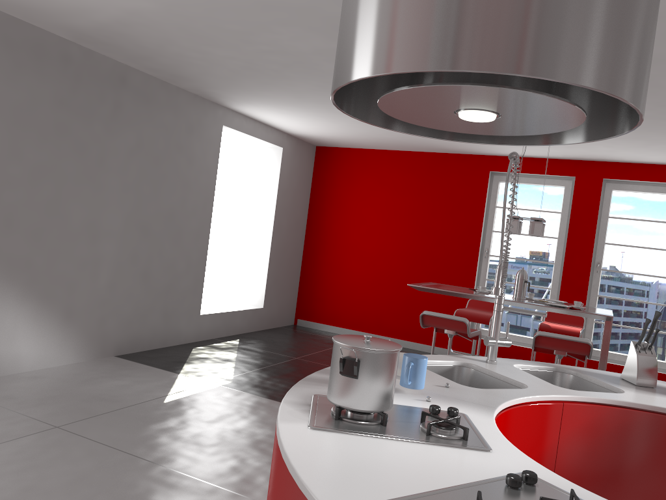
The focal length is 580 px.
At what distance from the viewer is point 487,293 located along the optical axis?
17.5 feet

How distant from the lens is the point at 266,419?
409 cm

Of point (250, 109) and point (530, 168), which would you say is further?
point (530, 168)

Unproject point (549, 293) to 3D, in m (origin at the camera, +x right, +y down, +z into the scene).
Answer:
(2.64, 0.53, 7.02)

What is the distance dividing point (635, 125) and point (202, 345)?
5.60m

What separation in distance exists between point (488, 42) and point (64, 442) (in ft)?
10.7

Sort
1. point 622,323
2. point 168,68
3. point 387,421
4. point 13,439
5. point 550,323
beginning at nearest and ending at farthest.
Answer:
point 387,421, point 13,439, point 168,68, point 550,323, point 622,323

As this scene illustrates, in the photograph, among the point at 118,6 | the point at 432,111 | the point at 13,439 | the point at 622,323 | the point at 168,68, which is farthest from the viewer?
the point at 622,323

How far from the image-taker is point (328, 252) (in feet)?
26.8

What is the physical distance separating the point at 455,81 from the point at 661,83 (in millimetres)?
3326

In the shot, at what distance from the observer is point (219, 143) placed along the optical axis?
6.31 m

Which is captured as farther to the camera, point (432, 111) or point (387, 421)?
point (387, 421)

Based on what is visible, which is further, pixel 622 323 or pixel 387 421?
pixel 622 323

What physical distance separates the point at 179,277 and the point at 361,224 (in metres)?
2.87

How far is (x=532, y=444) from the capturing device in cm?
206

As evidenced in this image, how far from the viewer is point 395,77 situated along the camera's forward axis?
1523 millimetres

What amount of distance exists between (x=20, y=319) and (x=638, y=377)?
164 inches

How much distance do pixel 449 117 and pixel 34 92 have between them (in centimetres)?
395

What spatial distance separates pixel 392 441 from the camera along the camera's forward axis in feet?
4.56

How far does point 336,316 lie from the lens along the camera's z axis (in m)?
8.09

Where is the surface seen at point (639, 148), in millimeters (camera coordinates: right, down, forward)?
(3075, -1014, 5784)

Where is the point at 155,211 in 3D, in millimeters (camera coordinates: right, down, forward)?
(-1712, -372, 5550)

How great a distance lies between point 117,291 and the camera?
5242 millimetres
